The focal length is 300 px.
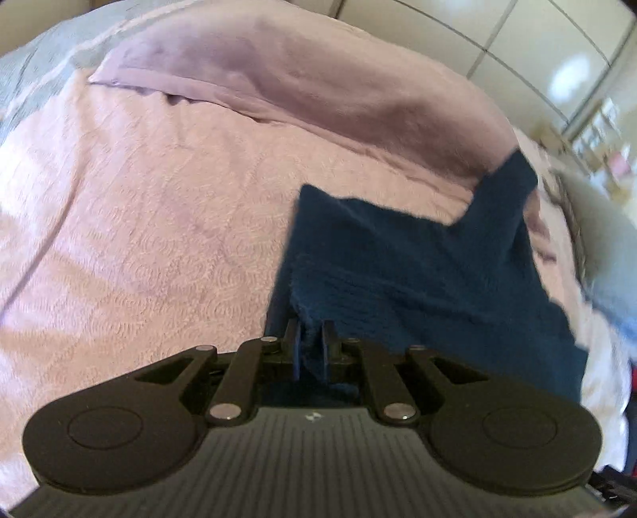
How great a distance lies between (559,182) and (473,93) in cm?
38.2

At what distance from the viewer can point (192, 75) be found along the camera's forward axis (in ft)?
0.952

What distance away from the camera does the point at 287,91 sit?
12.30 inches

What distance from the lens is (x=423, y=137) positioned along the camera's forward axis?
0.349m

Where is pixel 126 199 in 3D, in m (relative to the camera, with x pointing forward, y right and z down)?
(0.213, -0.161, -0.049)

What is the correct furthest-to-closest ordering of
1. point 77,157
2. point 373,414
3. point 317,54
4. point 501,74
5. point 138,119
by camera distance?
point 501,74 > point 317,54 > point 138,119 > point 77,157 > point 373,414

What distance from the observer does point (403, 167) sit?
35.8cm

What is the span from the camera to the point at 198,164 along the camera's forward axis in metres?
0.252

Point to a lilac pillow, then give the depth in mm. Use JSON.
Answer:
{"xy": [279, 80], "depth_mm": 306}

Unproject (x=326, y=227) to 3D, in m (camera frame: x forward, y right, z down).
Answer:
(0.221, 0.008, -0.022)

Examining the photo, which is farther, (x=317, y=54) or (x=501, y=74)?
(x=501, y=74)

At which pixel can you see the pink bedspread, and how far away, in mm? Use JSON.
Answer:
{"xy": [151, 223], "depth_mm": 212}

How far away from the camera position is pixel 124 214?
207 millimetres

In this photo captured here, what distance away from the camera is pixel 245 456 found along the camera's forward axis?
0.155 feet

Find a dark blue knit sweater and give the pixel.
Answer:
[422,275]

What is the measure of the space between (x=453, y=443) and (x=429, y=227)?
25.6 centimetres

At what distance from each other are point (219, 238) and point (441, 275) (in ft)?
0.613

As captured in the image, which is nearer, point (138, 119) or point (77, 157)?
point (77, 157)

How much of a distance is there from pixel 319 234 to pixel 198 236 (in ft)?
0.303

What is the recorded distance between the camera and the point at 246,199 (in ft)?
0.815
